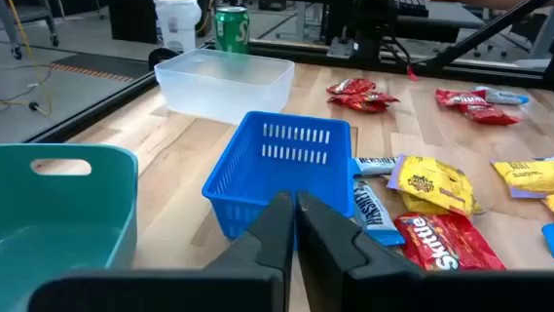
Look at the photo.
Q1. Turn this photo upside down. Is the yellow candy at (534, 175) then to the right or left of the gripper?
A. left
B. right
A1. A

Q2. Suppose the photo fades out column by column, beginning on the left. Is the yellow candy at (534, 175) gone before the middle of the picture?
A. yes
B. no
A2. B

